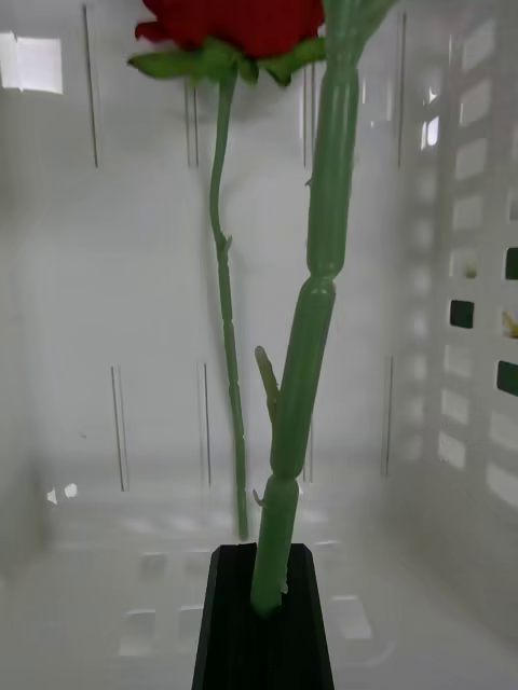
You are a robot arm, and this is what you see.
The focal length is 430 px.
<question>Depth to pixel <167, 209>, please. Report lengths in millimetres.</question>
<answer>Roughly 216 mm.</answer>
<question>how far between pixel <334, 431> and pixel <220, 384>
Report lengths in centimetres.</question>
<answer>Roughly 7.2 cm.</answer>
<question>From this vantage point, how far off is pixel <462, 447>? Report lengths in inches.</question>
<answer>8.8 in from the camera.</answer>
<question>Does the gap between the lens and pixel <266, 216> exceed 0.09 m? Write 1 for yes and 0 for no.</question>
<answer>1</answer>
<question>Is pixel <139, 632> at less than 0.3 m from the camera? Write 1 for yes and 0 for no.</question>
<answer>1</answer>
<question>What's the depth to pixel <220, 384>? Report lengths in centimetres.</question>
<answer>That's 23.6 cm.</answer>
